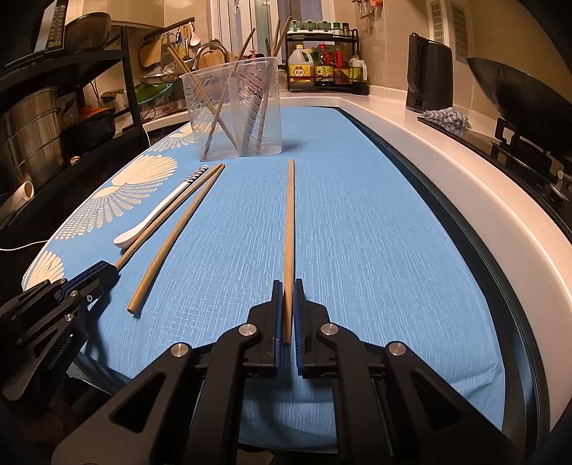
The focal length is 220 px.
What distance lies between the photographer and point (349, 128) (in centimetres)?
43.5

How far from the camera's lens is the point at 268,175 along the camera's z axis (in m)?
0.261

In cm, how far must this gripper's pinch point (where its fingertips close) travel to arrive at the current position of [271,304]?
3.0

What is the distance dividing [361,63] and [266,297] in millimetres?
1120

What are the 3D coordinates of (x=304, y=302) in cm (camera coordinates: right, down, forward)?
(0.9, 3.3, 10.1)

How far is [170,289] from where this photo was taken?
0.131 m

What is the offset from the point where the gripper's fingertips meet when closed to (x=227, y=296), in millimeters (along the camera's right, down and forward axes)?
(-37, 2, 0)

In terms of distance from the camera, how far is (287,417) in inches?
3.04

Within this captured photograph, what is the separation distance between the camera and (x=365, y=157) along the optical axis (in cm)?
29.4

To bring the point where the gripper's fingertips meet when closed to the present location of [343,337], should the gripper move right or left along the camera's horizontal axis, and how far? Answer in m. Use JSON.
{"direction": "right", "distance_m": 0.020}

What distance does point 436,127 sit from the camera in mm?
293

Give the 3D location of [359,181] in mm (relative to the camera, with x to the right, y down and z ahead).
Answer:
(84, -60, 235)

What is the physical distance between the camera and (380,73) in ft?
2.322

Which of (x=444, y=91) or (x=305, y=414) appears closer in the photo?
(x=305, y=414)

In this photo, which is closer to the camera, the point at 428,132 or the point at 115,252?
the point at 115,252

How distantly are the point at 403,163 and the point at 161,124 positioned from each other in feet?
2.924

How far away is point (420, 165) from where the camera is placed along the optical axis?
0.220 m

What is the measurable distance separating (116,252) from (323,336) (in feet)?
0.665

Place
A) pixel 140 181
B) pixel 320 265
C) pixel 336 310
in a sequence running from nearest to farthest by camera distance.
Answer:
pixel 336 310, pixel 320 265, pixel 140 181

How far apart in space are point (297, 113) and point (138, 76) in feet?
4.241

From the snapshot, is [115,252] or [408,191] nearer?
[115,252]

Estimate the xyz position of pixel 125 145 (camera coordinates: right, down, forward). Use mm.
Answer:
(-645, -355, 654)

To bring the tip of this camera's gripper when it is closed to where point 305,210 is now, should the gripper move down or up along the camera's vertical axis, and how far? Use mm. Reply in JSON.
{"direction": "up", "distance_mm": 58}

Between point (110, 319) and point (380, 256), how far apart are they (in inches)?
7.89

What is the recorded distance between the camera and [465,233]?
14.0 centimetres

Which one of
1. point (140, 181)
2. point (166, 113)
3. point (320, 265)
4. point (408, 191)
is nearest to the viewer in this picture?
point (320, 265)

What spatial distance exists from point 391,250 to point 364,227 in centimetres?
3.2
